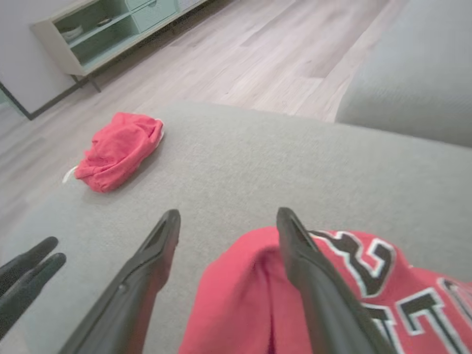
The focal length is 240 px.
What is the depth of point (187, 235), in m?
0.294
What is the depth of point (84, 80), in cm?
202.5
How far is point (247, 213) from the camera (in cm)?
28.9
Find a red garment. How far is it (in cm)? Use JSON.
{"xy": [437, 315], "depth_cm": 13.7}
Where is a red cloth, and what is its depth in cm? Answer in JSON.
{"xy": [127, 139], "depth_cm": 38.5}
